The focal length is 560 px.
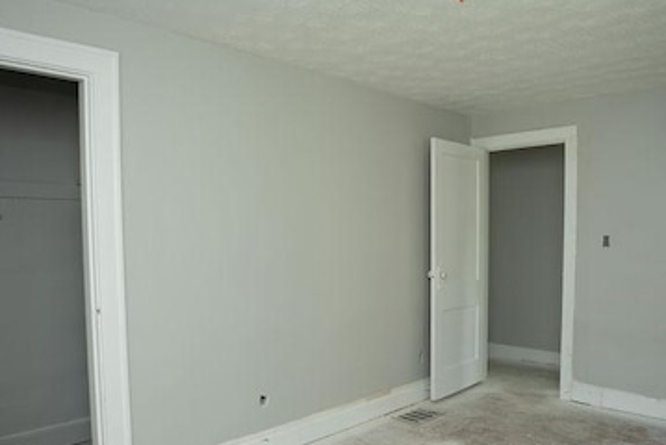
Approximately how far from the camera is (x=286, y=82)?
12.3 ft

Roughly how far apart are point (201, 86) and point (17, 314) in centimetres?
194

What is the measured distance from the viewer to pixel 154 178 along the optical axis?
10.1 ft

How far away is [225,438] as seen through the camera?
3.33 meters

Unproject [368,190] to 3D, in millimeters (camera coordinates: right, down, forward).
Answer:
(278, -232, 4284)

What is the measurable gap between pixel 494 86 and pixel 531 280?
2.82m

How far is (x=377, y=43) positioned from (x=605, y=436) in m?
3.03

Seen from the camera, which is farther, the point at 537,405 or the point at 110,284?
the point at 537,405

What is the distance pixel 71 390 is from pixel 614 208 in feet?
14.1

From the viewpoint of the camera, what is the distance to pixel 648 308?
13.7 feet

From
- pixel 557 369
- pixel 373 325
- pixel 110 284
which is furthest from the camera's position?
pixel 557 369

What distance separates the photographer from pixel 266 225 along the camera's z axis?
142 inches

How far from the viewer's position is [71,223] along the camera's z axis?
4002mm

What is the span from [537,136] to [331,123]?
195 centimetres

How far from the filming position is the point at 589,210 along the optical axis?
14.8 ft

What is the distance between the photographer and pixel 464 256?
193 inches

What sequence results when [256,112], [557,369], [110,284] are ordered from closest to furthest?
1. [110,284]
2. [256,112]
3. [557,369]

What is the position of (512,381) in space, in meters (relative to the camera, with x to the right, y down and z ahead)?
(1.77, 1.56, 5.26)

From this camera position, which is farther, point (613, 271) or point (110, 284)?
point (613, 271)

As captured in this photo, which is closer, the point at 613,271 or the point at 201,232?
the point at 201,232

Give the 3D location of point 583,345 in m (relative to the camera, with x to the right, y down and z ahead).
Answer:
(2.11, 1.04, 4.50)

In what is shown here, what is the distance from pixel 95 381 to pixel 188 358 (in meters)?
0.50

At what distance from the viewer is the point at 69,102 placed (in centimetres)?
403
